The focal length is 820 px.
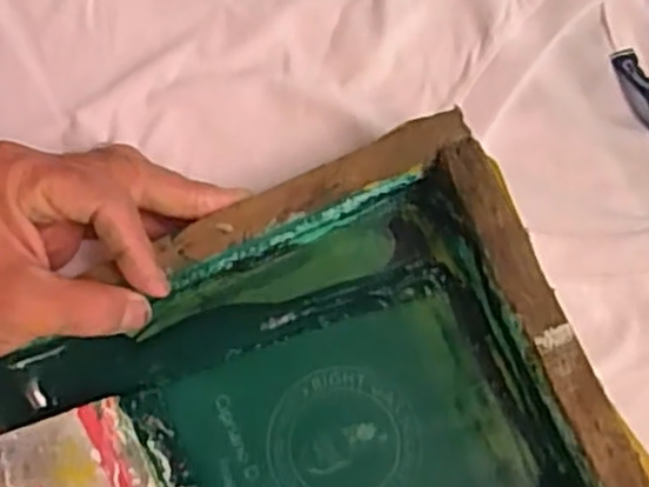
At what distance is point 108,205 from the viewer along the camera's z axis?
1.132 ft

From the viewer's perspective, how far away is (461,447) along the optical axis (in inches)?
15.30

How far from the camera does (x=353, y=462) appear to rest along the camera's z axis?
15.31 inches

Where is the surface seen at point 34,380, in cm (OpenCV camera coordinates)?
(-14.0, 6.7, 39.3)

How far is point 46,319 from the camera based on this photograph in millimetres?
343

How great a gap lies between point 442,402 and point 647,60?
0.718 feet

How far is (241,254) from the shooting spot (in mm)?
392

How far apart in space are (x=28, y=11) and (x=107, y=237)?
17.5 cm

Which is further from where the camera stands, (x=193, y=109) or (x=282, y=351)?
(x=193, y=109)

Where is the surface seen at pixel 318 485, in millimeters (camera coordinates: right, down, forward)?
(-3, 116, 388)

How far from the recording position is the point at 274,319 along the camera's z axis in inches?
16.05

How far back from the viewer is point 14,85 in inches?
17.52

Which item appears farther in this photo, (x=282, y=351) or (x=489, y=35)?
(x=489, y=35)

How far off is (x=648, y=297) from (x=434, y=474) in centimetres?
14.2

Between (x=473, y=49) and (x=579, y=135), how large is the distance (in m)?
0.072

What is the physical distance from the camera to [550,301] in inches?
14.22

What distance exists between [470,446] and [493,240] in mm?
100

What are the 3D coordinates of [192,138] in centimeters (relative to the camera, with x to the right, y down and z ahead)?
(-7.1, -5.5, 44.3)

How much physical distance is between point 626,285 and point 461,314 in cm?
8.9

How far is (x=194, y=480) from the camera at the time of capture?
15.32 inches
